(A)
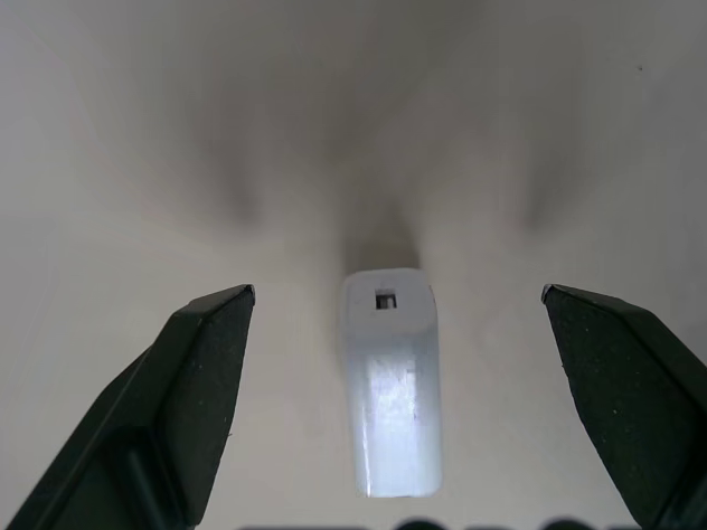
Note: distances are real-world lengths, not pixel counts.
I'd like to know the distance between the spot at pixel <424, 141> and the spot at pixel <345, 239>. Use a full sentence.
The straight-line distance between the spot at pixel <424, 141> and the spot at pixel <345, 239> is 0.034 metres.

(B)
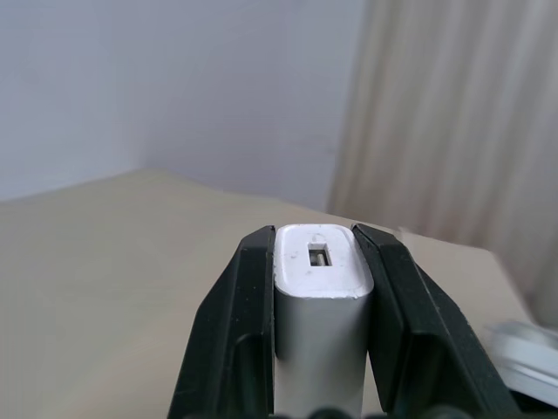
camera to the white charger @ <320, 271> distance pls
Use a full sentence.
The camera is separated from the white charger @ <320, 271> by 0.077 metres.

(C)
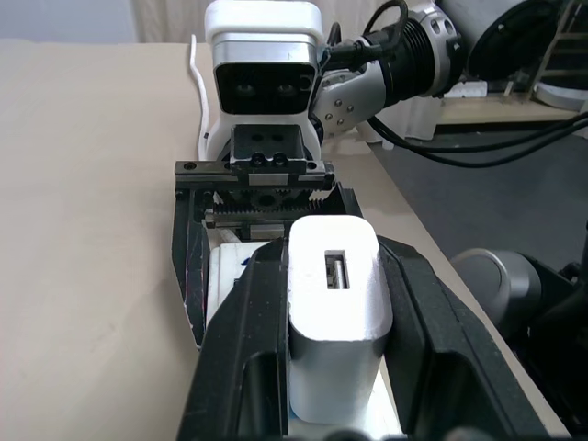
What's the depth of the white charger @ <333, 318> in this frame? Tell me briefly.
The white charger @ <333, 318> is at a depth of 0.074 metres.

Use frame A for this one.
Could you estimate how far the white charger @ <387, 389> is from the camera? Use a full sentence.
Judging by eye, the white charger @ <387, 389> is 0.102 metres from the camera.

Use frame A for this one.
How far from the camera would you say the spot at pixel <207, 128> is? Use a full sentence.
The camera sees the spot at pixel <207, 128> at a depth of 0.114 metres.

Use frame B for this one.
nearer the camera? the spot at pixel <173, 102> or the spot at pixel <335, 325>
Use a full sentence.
Of the spot at pixel <173, 102> and the spot at pixel <335, 325>, the one in front from the camera's view is the spot at pixel <335, 325>.

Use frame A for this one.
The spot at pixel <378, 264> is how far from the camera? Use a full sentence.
Judging by eye, the spot at pixel <378, 264> is 0.127 metres from the camera.

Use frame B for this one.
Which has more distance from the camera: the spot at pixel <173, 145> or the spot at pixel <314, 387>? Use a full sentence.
Of the two, the spot at pixel <314, 387> and the spot at pixel <173, 145>, the farther is the spot at pixel <173, 145>.

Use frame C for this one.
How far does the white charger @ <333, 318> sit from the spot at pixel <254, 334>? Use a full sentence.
In the real scene, the spot at pixel <254, 334> and the white charger @ <333, 318> are separated by 0.019 metres, point to point.

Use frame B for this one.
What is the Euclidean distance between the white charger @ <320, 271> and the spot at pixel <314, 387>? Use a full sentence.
The segment joining the white charger @ <320, 271> and the spot at pixel <314, 387> has a length of 0.027 metres.

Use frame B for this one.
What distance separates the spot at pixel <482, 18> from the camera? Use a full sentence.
The camera is separated from the spot at pixel <482, 18> by 1.118 metres.

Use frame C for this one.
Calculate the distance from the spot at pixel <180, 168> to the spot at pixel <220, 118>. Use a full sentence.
The vector from the spot at pixel <180, 168> to the spot at pixel <220, 118> has a length of 0.030 metres.

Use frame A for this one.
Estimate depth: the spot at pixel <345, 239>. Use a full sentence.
The spot at pixel <345, 239> is at a depth of 0.124 metres.

